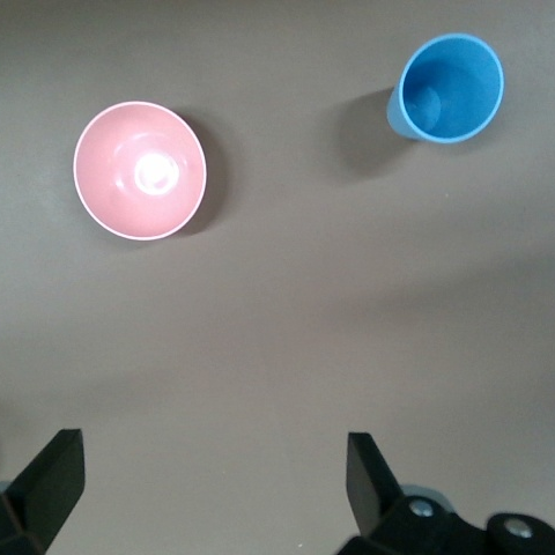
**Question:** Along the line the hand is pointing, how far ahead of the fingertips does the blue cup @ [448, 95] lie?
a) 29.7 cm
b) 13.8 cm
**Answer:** a

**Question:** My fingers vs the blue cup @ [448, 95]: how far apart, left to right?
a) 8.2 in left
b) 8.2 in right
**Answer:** b

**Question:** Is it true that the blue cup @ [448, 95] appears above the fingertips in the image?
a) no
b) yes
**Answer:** b

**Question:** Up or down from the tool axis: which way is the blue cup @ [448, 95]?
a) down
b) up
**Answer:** b

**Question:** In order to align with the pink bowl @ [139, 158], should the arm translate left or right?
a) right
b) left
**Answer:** b

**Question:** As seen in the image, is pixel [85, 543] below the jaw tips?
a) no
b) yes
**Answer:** b

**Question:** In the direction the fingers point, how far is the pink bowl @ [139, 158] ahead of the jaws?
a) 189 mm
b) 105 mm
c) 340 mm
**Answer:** c

